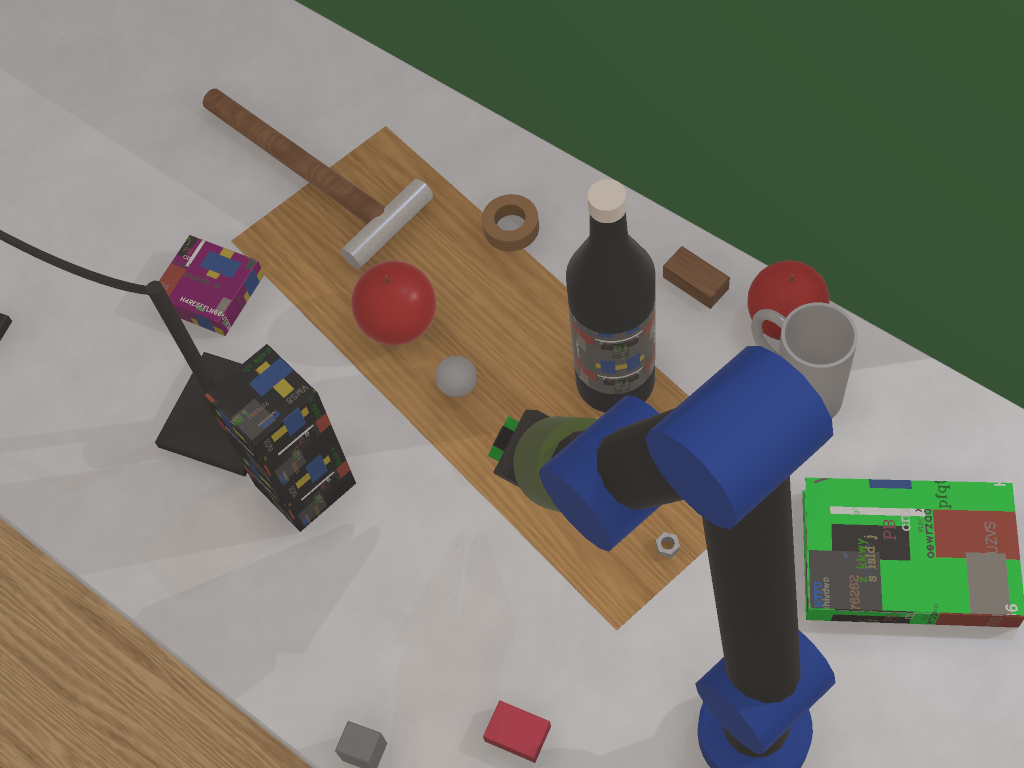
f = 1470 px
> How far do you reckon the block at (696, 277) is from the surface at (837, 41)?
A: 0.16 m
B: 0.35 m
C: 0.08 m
B
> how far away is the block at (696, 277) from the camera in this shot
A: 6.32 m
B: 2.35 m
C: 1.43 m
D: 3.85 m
C
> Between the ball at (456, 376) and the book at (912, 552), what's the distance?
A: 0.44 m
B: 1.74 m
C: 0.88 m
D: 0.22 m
A
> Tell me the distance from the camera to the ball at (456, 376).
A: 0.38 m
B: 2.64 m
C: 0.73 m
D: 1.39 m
D
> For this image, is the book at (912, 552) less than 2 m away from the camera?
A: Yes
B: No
A
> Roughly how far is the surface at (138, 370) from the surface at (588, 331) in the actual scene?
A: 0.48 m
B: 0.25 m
A
